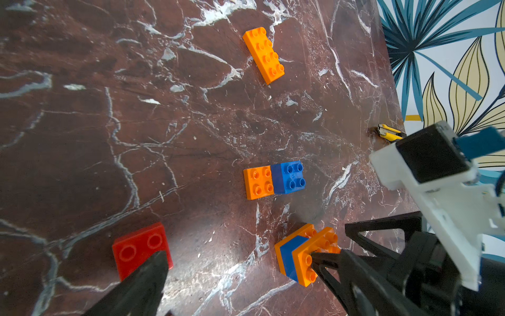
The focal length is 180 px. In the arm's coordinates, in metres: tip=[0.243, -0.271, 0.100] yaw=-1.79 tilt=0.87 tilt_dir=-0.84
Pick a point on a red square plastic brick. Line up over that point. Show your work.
Red square plastic brick: at (134, 247)
Going straight down, the gripper lands at: (198, 231)
Gap right in the picture ≈ -0.051 m
Gap up in the picture ≈ -0.001 m
Picture right, in the arm's axes = (cos(yaw), sin(yaw)) = (cos(-1.79), sin(-1.79)) = (-0.217, -0.976)
Picture up, in the arm's axes = (-sin(yaw), cos(yaw)) = (0.976, -0.217)
Move = gap right × picture right + gap up × picture up = -0.051 × (-0.217, -0.976) + (-0.001) × (0.976, -0.217) = (0.010, 0.050) m
Target = tip + move = (0.243, -0.271) + (0.010, 0.050) = (0.253, -0.221) m
Distance to move = √(0.010² + 0.050²) = 0.051 m
Lined up to begin with (within 0.02 m)? 0.051 ≥ 0.02, so no
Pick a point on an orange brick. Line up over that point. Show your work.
Orange brick: at (258, 44)
Going straight down, the gripper lands at: (198, 231)
Gap right in the picture ≈ 0.058 m
Gap up in the picture ≈ 0.205 m
Picture right, in the arm's axes = (cos(yaw), sin(yaw)) = (cos(-1.79), sin(-1.79)) = (-0.217, -0.976)
Picture up, in the arm's axes = (-sin(yaw), cos(yaw)) = (0.976, -0.217)
Move = gap right × picture right + gap up × picture up = 0.058 × (-0.217, -0.976) + 0.205 × (0.976, -0.217) = (0.187, -0.101) m
Target = tip + move = (0.243, -0.271) + (0.187, -0.101) = (0.430, -0.372) m
Distance to move = √(0.187² + (-0.101)²) = 0.213 m
Lined up to begin with (within 0.02 m)? 0.213 ≥ 0.02, so no
